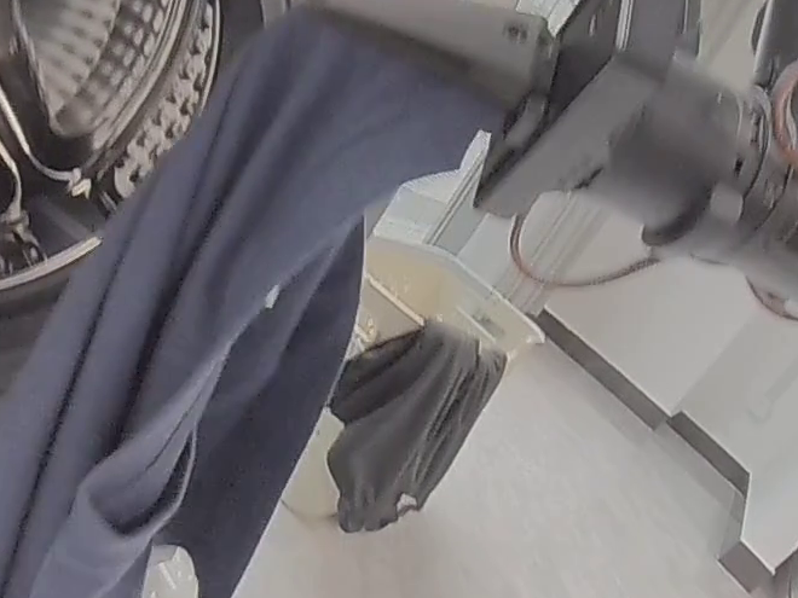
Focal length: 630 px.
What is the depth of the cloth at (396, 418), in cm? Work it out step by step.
Actual size ≈ 26.9 cm
Edges: (338, 521), (449, 326)
Size in pixels = √((449 - 338)² + (521 - 326)²) = 224 px
Depth = focal length × actual size / size in pixels = 630 × 26.9 / 224 = 75.7 cm
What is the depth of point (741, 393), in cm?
229.5
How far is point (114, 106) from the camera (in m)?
0.597
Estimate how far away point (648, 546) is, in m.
1.434
